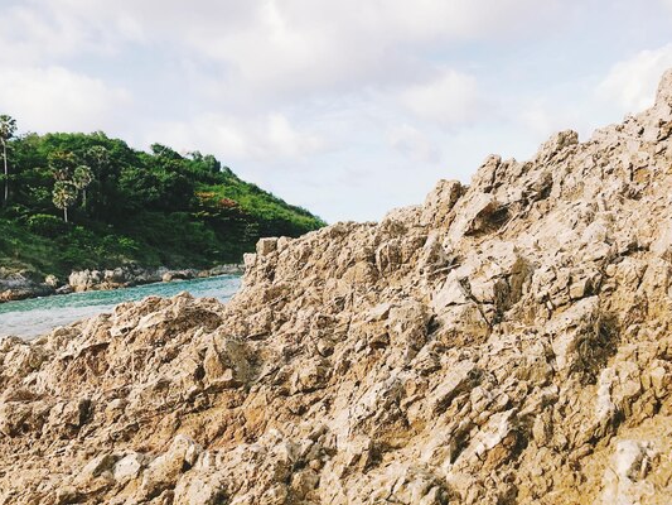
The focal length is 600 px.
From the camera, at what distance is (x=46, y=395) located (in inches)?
518

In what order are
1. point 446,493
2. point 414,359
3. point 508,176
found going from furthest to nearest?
1. point 508,176
2. point 414,359
3. point 446,493

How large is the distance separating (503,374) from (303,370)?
3.77 metres

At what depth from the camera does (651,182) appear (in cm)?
1445

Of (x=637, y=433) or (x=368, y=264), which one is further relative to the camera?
(x=368, y=264)

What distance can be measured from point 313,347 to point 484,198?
705cm

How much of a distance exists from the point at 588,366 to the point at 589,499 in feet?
7.67

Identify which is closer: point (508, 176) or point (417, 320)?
point (417, 320)

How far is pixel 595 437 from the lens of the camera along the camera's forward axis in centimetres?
894

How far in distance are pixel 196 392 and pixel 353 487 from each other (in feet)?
13.3

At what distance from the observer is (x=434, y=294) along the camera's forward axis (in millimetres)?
12568

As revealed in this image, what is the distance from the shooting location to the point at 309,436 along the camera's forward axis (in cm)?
996

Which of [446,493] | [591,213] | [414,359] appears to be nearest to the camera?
[446,493]

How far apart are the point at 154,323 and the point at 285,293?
324 centimetres

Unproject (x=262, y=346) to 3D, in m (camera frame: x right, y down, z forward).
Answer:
(-1.51, 1.95, 12.40)

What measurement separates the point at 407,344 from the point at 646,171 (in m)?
8.26

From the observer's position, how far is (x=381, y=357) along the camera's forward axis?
37.1ft

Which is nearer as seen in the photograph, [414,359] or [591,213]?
[414,359]

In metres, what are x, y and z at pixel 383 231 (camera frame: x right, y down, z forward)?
(1.29, -0.56, 16.05)

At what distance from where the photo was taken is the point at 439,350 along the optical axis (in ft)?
35.8

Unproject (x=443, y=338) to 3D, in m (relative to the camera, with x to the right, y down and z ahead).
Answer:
(1.99, 1.61, 11.04)

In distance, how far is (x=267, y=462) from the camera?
9.20 meters

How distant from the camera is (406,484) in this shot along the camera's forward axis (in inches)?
338
